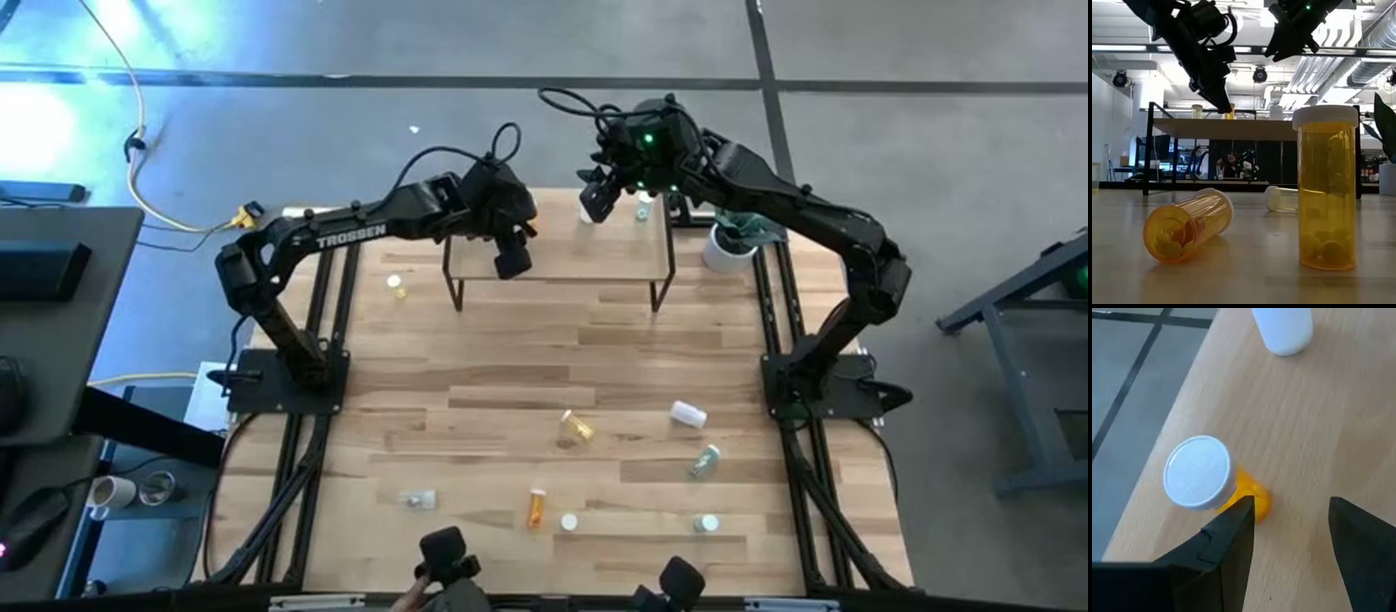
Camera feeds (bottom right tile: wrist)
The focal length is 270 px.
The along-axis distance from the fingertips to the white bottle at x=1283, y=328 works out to 77 millimeters.
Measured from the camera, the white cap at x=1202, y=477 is 92 millimeters away.
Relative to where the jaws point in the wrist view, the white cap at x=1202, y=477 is 19 millimeters up.
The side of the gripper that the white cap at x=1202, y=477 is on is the left.
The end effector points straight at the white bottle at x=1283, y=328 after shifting 4 millimeters left and 74 millimeters up.
